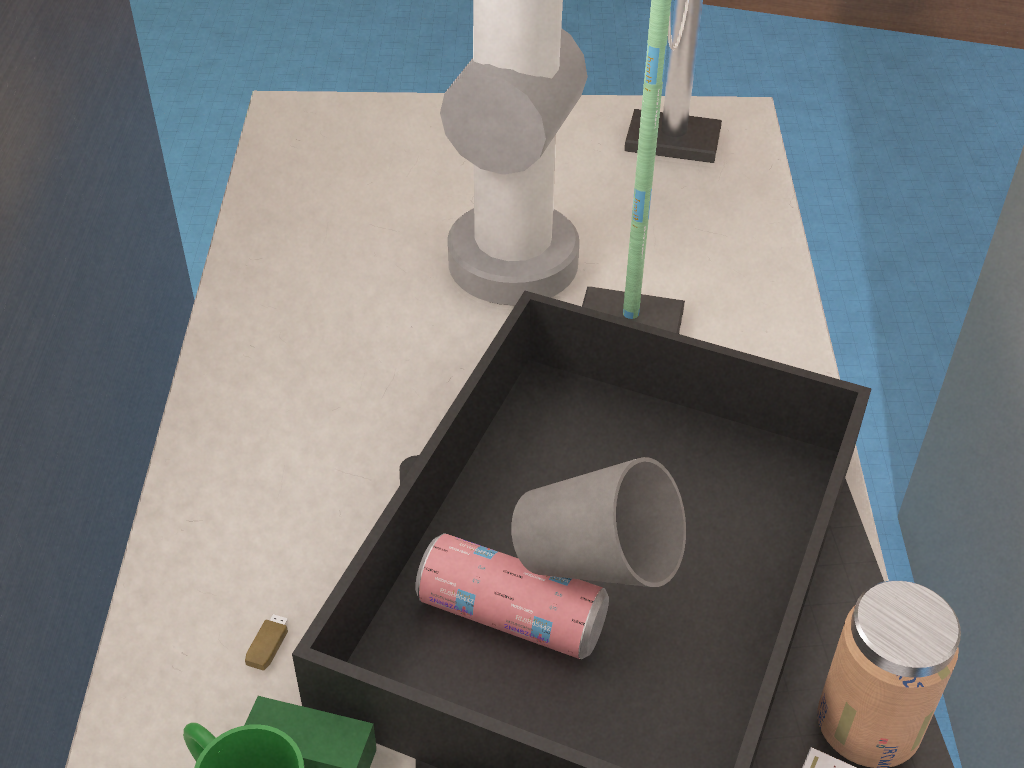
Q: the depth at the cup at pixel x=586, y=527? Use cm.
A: 85.7 cm
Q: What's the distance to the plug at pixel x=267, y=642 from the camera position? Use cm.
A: 94.4 cm
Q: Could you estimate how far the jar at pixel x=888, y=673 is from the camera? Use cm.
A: 81.1 cm
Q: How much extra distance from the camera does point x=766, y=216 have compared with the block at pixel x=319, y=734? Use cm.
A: 45.8 cm
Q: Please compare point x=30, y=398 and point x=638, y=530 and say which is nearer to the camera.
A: Point x=638, y=530
